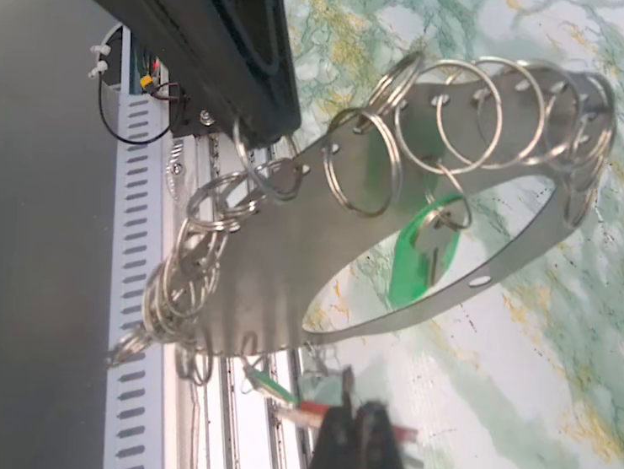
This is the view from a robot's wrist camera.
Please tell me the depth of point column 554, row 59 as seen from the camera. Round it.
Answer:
19 in
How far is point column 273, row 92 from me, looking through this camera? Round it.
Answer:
5 in
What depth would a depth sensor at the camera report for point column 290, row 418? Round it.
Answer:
16 in
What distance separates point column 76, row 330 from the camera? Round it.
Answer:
18 in
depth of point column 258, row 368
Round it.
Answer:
17 in
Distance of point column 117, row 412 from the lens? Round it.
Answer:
17 in
